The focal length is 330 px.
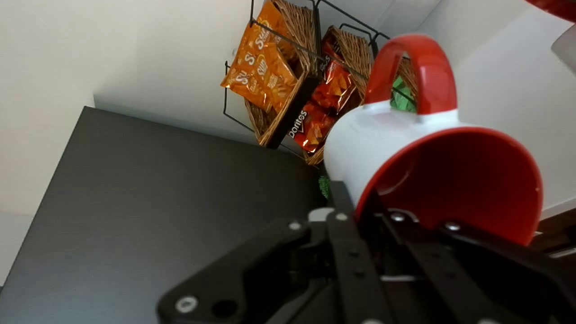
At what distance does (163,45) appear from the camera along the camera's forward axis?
0.936 m

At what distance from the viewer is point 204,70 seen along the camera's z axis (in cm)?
100.2

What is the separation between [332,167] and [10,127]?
1473 millimetres

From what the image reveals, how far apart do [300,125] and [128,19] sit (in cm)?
53.7

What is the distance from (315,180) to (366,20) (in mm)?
617

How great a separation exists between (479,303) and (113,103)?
49.18 inches

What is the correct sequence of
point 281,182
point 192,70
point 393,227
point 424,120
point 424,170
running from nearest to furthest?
point 393,227 < point 424,120 < point 424,170 < point 192,70 < point 281,182

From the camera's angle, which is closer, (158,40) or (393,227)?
(393,227)

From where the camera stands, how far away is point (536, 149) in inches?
20.83

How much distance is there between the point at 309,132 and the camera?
34.35 inches

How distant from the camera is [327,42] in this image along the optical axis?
0.781 metres

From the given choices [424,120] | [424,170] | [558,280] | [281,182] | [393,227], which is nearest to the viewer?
[558,280]

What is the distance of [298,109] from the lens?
0.745 metres

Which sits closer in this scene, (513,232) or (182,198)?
(513,232)

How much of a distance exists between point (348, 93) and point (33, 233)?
2.914 feet

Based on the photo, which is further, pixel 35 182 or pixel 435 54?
pixel 35 182

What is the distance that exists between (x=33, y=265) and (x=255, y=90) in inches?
28.25

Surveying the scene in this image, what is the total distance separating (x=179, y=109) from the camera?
3.726 feet

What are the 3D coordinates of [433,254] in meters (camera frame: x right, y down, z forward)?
(0.041, 0.026, 0.095)

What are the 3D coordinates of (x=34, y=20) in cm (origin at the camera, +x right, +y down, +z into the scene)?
(-68.5, -38.4, 88.6)

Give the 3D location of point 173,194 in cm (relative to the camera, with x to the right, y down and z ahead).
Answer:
(-37.2, 9.9, 105.2)

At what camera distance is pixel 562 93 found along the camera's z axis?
1.666 feet

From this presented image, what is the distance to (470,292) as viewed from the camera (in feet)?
0.255
